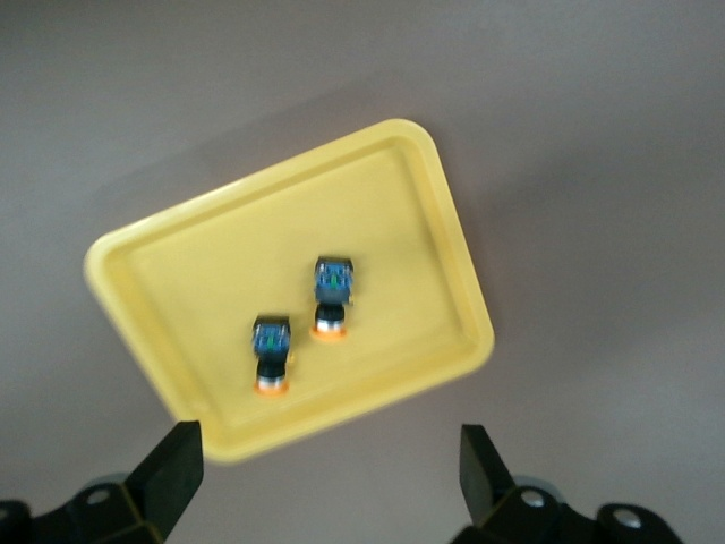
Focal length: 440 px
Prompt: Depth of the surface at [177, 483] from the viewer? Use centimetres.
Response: The camera is 12.8 cm from the surface at [177, 483].

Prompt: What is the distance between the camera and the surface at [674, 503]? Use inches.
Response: About 22.7 in from the camera.

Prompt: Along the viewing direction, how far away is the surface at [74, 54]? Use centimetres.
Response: Somewhere near 36.5 cm.

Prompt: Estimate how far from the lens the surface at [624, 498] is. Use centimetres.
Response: The surface at [624, 498] sits about 56.7 cm away.

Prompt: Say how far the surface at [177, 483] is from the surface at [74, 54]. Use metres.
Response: Best guess: 0.391 m.

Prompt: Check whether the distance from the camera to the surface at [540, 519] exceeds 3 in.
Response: yes

